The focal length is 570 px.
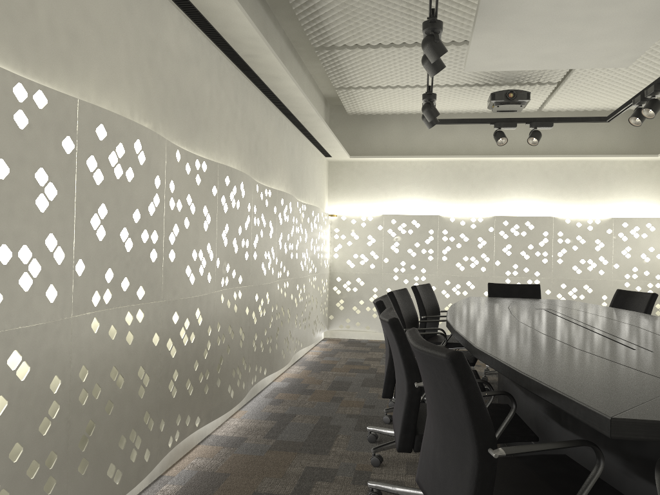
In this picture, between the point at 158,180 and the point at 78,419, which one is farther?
the point at 158,180

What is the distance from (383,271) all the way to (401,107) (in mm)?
1754

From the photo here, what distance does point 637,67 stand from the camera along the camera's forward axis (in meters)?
4.53

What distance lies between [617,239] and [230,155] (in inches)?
176

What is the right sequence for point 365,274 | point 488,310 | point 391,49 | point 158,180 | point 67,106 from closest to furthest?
point 67,106, point 158,180, point 488,310, point 391,49, point 365,274

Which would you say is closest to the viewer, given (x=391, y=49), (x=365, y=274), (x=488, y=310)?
(x=488, y=310)

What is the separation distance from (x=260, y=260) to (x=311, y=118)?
1418 mm

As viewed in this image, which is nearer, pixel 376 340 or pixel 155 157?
pixel 155 157

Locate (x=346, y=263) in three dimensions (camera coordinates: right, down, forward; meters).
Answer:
(0.18, 0.18, 6.36)

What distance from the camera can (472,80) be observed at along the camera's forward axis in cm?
495

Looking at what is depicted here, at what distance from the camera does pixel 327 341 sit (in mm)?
6231

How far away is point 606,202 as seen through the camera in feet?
19.9

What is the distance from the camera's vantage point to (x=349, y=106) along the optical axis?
19.4 feet

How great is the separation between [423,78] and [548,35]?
76.7 inches

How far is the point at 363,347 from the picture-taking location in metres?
5.95

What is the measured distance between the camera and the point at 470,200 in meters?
6.31

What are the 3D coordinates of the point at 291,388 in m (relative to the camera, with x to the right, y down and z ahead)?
(-0.27, 1.00, 4.06)

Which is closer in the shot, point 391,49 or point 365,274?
point 391,49

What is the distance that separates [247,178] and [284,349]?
1.56 meters

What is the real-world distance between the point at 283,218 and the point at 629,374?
2.97 meters

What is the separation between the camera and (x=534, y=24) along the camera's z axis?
115 inches

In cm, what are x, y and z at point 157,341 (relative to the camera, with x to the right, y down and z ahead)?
(-72, 39, 239)

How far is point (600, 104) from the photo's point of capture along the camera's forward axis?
18.4 ft
